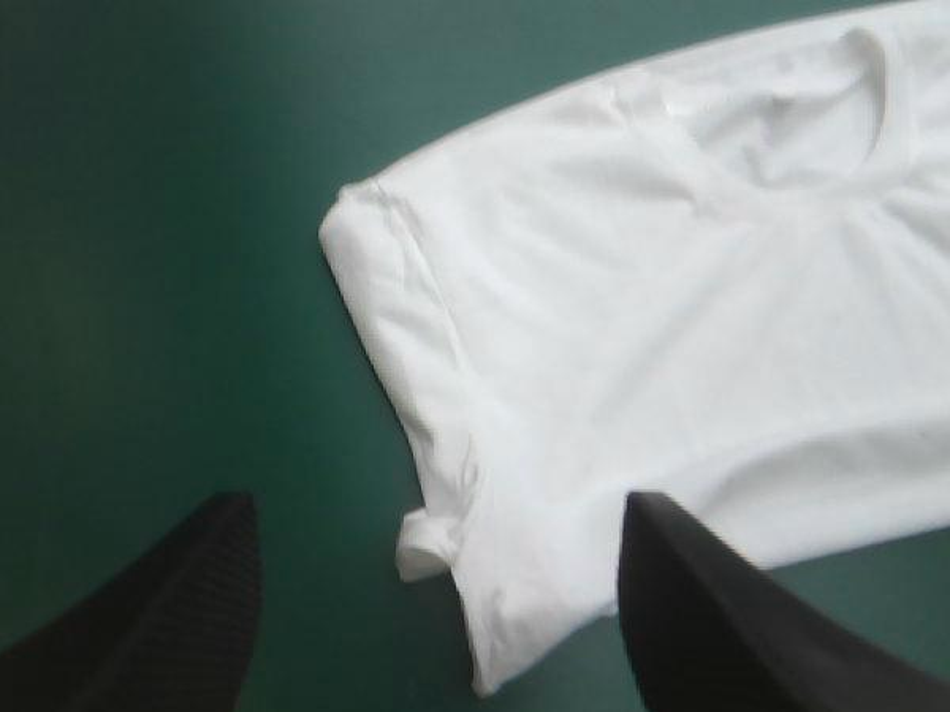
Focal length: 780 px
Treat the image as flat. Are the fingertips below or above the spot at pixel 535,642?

Above.

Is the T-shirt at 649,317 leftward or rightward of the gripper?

Right.

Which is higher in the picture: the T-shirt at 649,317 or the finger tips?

The T-shirt at 649,317.

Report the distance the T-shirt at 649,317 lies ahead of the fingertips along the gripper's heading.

293 millimeters.

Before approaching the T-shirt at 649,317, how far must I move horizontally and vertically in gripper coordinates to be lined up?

Right by 114 millimeters; down by 64 millimeters.

